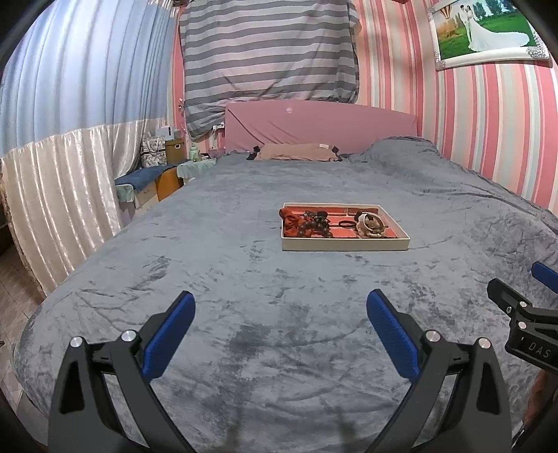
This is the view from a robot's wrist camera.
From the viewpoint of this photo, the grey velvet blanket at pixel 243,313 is 12.9 inches away.
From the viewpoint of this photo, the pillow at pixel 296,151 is 68.7 inches away.
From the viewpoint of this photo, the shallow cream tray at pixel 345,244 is 19.1 inches away.
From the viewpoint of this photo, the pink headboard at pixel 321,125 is 73.1 inches away.
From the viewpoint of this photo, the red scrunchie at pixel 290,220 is 21.6 inches away.
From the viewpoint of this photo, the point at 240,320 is 12.4 inches away.
